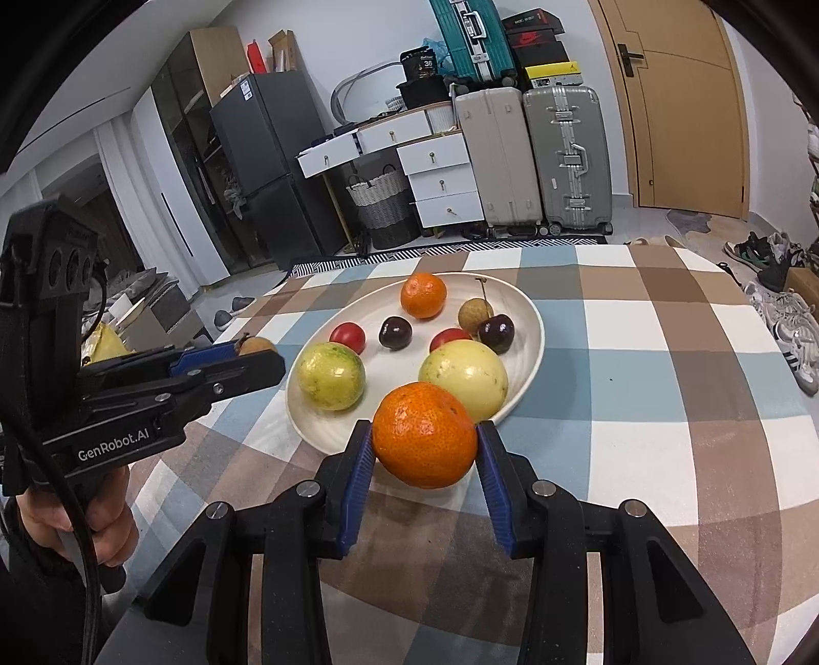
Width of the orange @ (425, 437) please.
Approx. 1.5 inches.
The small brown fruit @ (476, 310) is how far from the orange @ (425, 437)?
Approx. 6.0 inches.
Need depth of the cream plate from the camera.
Approx. 8.3 inches.
